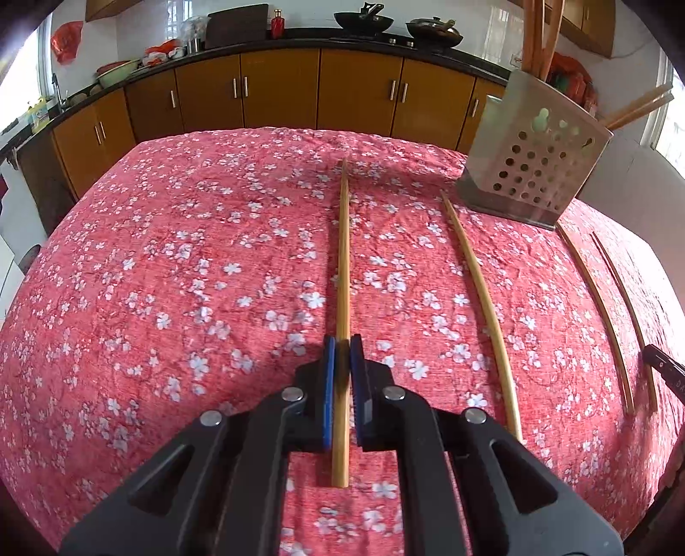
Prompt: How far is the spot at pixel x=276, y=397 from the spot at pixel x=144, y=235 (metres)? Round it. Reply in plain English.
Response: The 3D distance between the spot at pixel x=276, y=397 and the spot at pixel x=144, y=235 comes to 0.19 m.

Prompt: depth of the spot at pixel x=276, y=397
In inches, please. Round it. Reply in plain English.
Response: In camera coordinates, the spot at pixel x=276, y=397 has a depth of 3 in.

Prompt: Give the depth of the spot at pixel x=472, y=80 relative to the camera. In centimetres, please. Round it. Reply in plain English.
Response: The z-distance from the camera to the spot at pixel x=472, y=80 is 91 cm.

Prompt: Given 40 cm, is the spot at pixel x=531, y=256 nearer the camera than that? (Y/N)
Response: Y

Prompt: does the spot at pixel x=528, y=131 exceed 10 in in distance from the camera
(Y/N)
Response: N

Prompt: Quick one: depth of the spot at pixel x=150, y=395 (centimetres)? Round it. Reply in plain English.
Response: The spot at pixel x=150, y=395 sits 10 cm from the camera.

